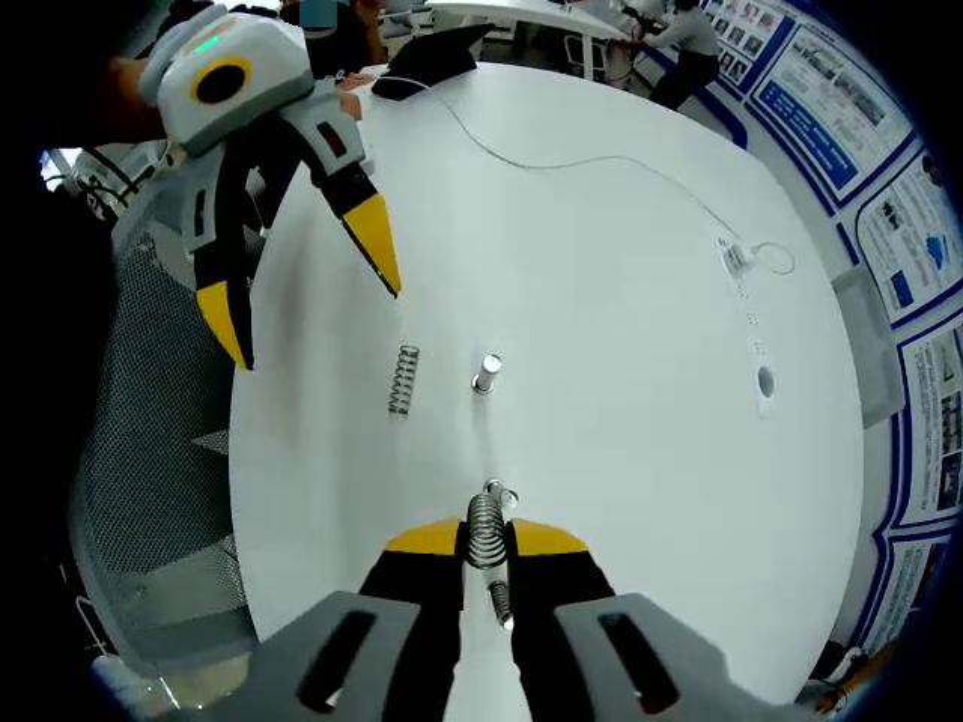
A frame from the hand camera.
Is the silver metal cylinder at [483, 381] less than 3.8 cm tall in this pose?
no

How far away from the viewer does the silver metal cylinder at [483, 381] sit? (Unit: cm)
22.4 cm

